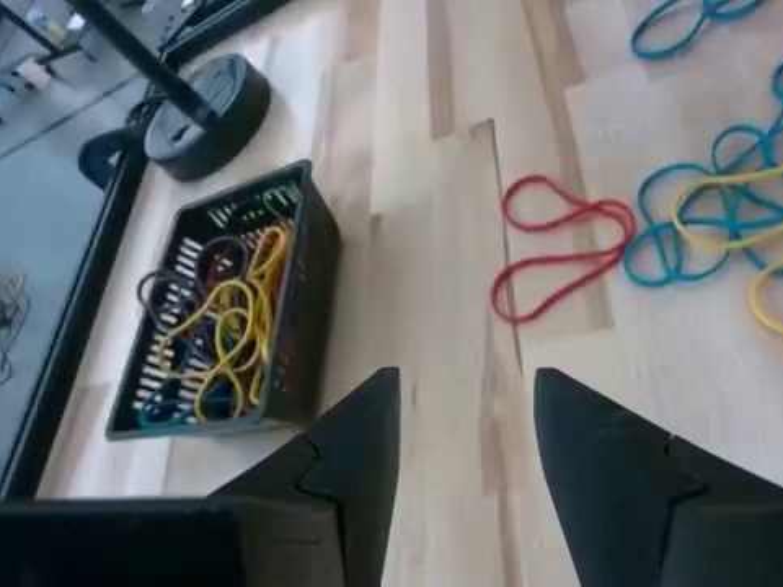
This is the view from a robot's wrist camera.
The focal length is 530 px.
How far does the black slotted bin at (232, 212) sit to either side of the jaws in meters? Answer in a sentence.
The side offset from the fingertips to the black slotted bin works out to 0.132 m left.
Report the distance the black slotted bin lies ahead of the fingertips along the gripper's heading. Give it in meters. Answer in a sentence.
Along the tool axis, the black slotted bin sits beyond the tool tip by 0.239 m.
